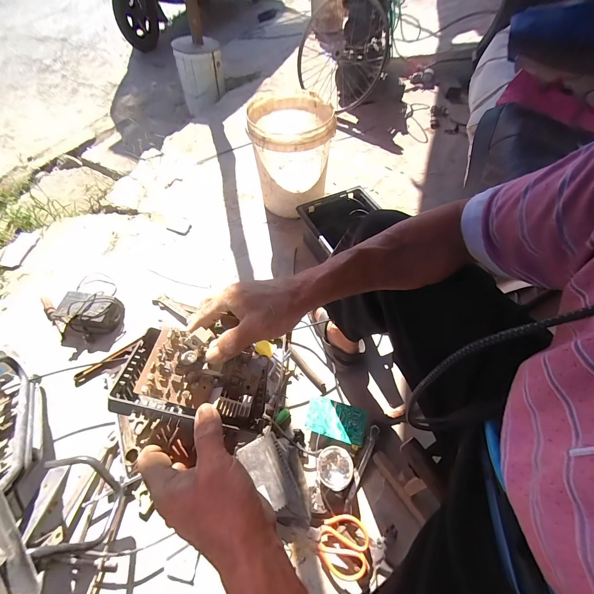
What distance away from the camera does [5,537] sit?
0.414 meters

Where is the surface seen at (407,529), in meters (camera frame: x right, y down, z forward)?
(0.247, 0.521, 0.625)

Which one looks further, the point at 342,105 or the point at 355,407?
the point at 342,105

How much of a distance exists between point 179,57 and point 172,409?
7.255 ft

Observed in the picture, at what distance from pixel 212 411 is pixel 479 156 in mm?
1372

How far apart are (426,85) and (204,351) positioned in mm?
2638

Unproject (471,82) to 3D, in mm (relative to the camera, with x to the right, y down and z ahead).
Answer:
(903, -1107, 1442)

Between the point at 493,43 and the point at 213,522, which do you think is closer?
the point at 213,522

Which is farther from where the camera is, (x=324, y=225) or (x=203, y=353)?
(x=324, y=225)

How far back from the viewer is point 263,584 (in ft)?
0.634

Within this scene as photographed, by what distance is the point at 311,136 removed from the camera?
0.892 m

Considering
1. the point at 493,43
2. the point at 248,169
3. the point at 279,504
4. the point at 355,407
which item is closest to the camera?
the point at 279,504

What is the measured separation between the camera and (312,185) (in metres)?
1.115

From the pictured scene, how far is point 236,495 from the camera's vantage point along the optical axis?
21.2 cm

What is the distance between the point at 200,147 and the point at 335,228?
0.946m

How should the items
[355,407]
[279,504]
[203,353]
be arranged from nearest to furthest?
[203,353] → [279,504] → [355,407]

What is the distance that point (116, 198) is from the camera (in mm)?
1290

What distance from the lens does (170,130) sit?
1.934m

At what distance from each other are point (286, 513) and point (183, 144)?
166.4 centimetres

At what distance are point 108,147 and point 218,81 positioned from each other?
2.677 ft

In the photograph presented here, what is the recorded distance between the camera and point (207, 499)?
0.693 ft

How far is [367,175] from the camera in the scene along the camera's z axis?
134.5 centimetres

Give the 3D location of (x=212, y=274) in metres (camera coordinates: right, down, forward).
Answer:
(-0.306, -0.080, 1.008)
